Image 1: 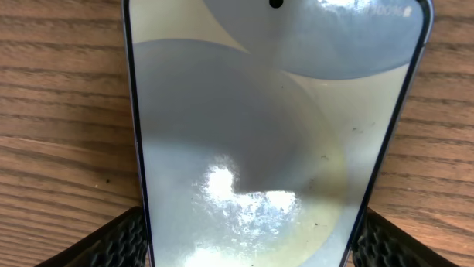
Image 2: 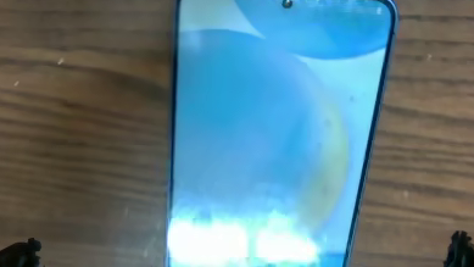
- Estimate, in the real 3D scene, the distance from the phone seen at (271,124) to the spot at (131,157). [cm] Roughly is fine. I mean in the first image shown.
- ~5 cm
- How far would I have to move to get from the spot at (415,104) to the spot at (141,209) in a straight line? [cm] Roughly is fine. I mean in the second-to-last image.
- ~10 cm
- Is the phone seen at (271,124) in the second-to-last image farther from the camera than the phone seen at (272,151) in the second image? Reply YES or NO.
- NO
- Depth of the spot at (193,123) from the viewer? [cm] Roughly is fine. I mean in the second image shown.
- ~14 cm
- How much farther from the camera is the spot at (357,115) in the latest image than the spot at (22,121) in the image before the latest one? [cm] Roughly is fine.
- 6 cm
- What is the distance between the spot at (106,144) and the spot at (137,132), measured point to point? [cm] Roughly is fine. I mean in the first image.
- ~2 cm
